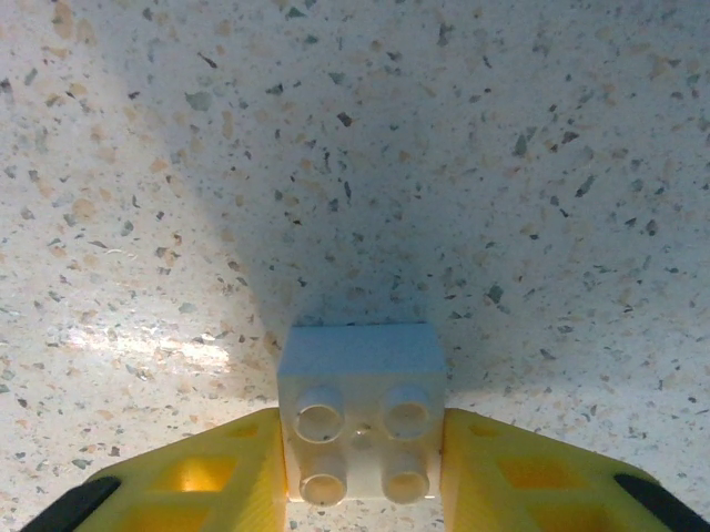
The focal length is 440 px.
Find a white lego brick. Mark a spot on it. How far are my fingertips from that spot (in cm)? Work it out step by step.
Where the fingertips would meet: pixel (363, 431), depth ≈ 9.3 cm
White lego brick: pixel (363, 371), depth ≈ 8.1 cm
Forward = object depth - fingertip depth = 8.1 - 9.3 = -1.2 cm
Right of the fingertips ≈ 0.0 cm
Down from the fingertips ≈ -1.6 cm
Distance = sqrt(forward^2 + right^2 + down^2) = sqrt((-1.2)^2 + 0.0^2 + (-1.6)^2) = 2.0 cm
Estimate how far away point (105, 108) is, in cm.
8.1
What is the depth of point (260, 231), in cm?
8.9
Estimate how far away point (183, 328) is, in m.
0.10
